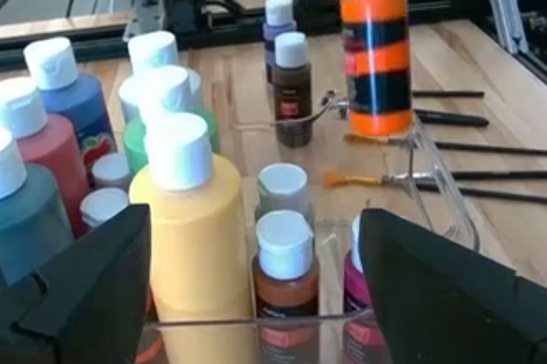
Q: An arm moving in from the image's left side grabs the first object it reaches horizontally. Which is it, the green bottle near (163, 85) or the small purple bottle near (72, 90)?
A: the small purple bottle
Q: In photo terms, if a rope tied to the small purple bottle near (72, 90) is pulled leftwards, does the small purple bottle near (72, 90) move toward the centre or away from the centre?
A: away from the centre
